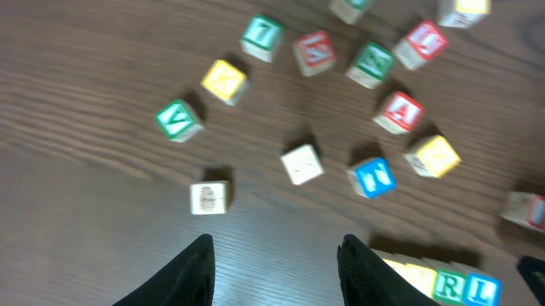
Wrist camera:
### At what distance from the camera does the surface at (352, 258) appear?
79 millimetres.

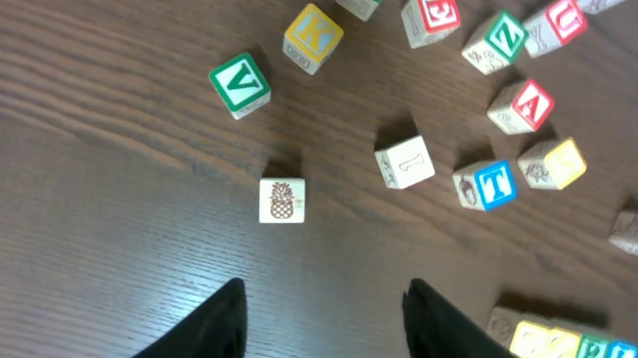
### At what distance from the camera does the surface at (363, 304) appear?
266 millimetres.

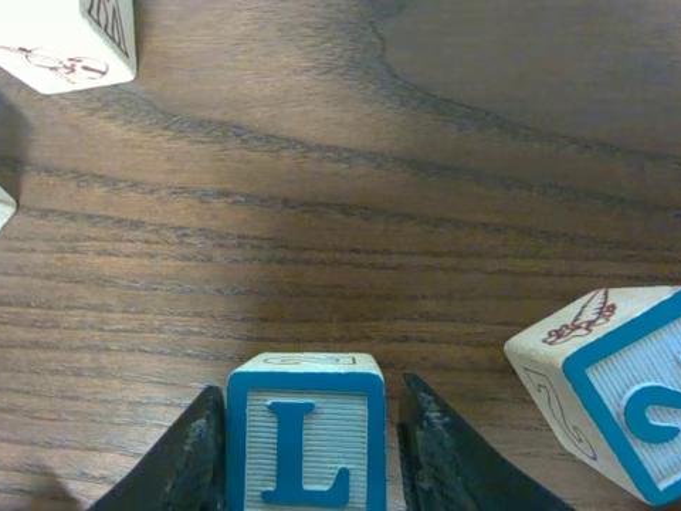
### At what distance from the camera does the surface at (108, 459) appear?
115 millimetres.

